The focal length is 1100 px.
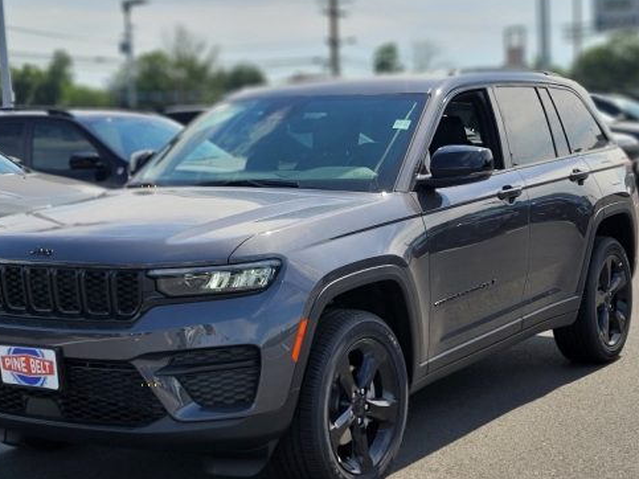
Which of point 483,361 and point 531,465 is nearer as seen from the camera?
point 531,465

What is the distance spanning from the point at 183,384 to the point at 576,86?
4.15 m

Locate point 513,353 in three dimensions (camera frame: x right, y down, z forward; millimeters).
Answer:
(1293, 761, 7310)

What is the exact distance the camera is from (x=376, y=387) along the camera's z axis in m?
4.72

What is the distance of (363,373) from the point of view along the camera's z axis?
4583mm

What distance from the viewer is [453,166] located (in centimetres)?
501

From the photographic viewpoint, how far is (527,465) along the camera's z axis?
4.92 m

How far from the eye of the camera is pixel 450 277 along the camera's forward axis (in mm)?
5180

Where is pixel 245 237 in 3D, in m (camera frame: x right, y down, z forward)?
(-0.28, -0.01, 4.15)

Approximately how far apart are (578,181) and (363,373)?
2.54m

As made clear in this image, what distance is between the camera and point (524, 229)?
5.85 m

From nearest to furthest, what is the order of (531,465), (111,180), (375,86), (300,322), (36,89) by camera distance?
(300,322) < (531,465) < (375,86) < (111,180) < (36,89)

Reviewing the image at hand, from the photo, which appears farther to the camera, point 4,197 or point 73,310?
point 4,197

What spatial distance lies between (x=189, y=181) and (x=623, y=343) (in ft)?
10.3

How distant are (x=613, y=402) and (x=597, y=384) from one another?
0.44 meters

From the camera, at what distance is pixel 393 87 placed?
5.73m

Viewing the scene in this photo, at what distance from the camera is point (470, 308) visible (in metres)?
5.39

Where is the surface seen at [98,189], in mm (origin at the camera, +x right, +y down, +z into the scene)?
(-1656, -372, 8183)

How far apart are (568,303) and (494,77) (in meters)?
1.38

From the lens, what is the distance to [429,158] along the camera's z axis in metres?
5.31

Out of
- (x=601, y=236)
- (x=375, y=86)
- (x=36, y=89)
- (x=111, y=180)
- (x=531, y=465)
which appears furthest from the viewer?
(x=36, y=89)

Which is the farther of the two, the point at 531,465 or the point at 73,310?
the point at 531,465

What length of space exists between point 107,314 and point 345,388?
1.03 m
